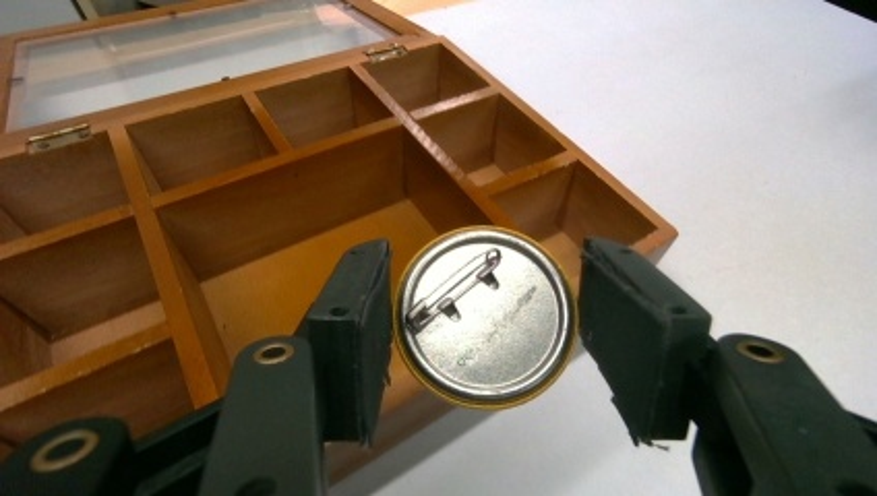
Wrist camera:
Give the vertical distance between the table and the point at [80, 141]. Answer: 5.0 cm
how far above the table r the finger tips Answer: 10.4 cm
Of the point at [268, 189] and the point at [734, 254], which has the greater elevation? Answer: The point at [268, 189]
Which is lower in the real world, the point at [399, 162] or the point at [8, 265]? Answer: The point at [399, 162]
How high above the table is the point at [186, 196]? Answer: 5.3 cm
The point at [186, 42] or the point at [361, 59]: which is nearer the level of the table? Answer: The point at [186, 42]
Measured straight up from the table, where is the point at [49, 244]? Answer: 5.3 cm
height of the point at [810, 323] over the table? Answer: 0.0 cm
